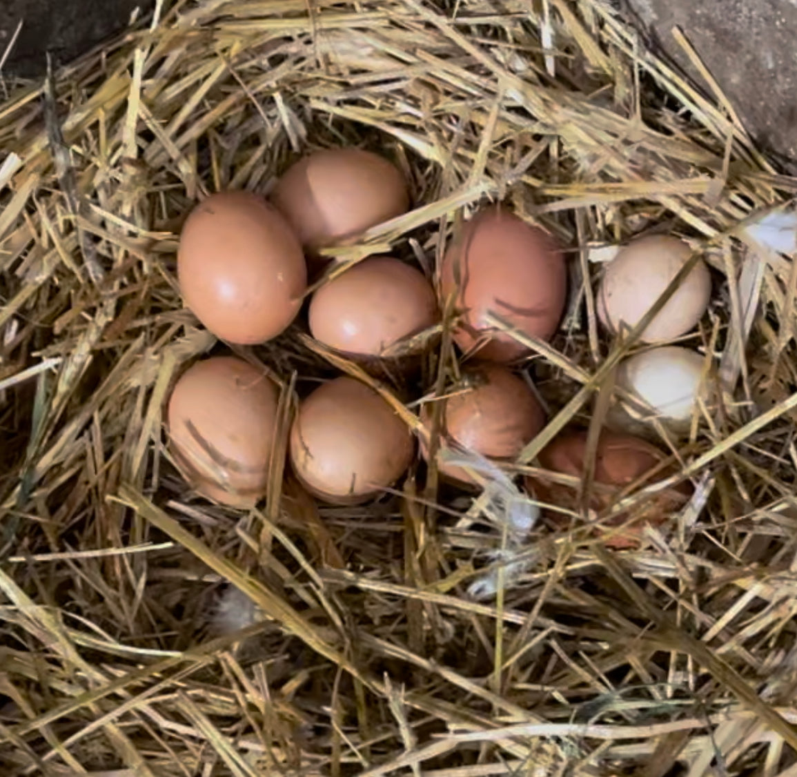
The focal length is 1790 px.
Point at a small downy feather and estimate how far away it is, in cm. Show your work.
Position in the image: (502, 516)
Edge pixels: (486, 459), (512, 583)
Size in pixels = √((512 - 486)² + (583 - 459)²) = 127 px
Real size ≈ 4.5 cm
Depth = focal length · real size / size in pixels = 1790 · 4.5 / 127 = 63.4 cm
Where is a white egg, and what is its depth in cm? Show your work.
Position in the image: (664, 382)
Edge pixels: (626, 359), (695, 403)
Size in pixels = √((695 - 626)² + (403 - 359)²) = 82 px
Real size ≈ 3.0 cm
Depth = focal length · real size / size in pixels = 1790 · 3.0 / 82 = 65.5 cm
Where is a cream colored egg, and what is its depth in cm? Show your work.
Position in the image: (649, 286)
Edge pixels: (596, 297), (710, 279)
Size in pixels = √((710 - 596)² + (297 - 279)²) = 115 px
Real size ≈ 4.2 cm
Depth = focal length · real size / size in pixels = 1790 · 4.2 / 115 = 65.4 cm
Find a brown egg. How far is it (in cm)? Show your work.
Position in the image: (607, 480)
Edge pixels: (539, 458), (682, 504)
Size in pixels = √((682 - 539)² + (504 - 458)²) = 150 px
Real size ≈ 5.4 cm
Depth = focal length · real size / size in pixels = 1790 · 5.4 / 150 = 64.4 cm
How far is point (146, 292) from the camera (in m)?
0.66
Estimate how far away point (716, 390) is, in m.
0.64
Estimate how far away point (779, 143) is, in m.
0.64
